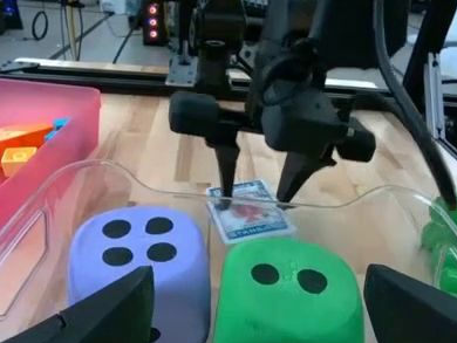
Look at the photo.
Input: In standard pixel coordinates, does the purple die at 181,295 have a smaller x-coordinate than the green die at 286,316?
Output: yes
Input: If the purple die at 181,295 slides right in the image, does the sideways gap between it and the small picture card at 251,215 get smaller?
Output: yes
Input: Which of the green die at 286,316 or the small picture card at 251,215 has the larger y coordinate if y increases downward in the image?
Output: the green die
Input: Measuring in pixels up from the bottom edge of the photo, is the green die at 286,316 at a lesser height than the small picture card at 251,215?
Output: yes
